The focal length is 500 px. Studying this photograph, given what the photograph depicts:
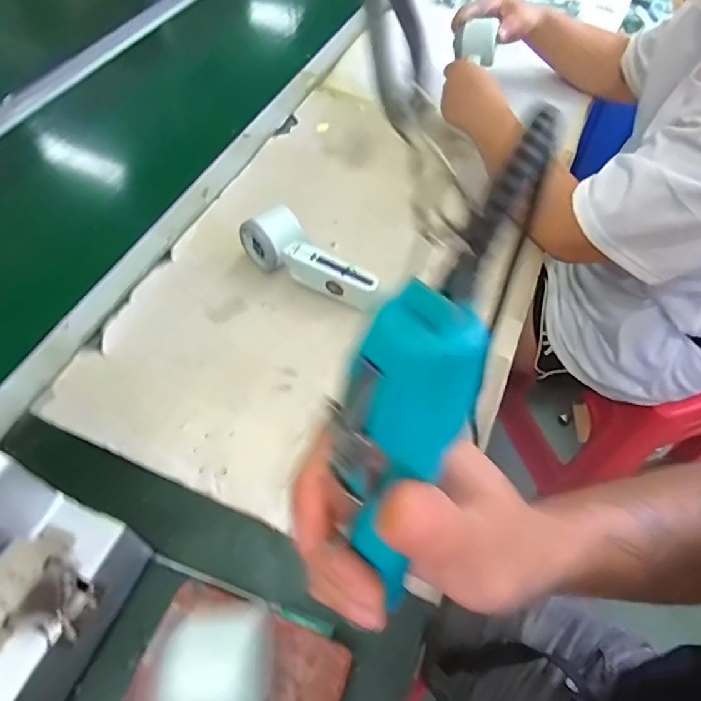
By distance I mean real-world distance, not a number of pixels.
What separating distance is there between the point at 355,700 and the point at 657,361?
59.6 cm

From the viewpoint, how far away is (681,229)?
0.503 meters

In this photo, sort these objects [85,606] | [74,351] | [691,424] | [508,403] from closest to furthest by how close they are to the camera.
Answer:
[85,606], [74,351], [691,424], [508,403]

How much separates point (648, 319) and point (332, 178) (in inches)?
18.93

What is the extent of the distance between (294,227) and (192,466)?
0.273 m

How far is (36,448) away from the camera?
0.447 meters

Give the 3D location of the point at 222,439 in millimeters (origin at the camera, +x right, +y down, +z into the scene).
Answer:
(-119, 83, 463)

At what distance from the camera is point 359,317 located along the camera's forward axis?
539 millimetres

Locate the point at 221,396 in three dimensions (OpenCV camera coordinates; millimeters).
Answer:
(-126, 44, 486)

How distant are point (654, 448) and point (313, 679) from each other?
0.899m

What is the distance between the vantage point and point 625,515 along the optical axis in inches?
11.27

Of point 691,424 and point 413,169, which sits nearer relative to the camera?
point 413,169

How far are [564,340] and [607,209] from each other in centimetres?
27.4

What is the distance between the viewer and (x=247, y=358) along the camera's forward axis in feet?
1.670

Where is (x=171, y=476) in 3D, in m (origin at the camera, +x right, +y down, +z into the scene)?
(-0.158, 0.110, 0.437)

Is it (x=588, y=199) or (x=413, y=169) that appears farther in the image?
(x=413, y=169)

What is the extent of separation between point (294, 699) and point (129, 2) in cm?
162.5

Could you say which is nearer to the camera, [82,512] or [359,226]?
[82,512]

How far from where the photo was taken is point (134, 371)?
1.615ft

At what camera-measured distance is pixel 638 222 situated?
0.514 meters

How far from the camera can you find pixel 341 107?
2.487 feet

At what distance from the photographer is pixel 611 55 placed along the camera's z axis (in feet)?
2.557

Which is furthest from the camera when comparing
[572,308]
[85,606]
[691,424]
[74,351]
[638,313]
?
[691,424]
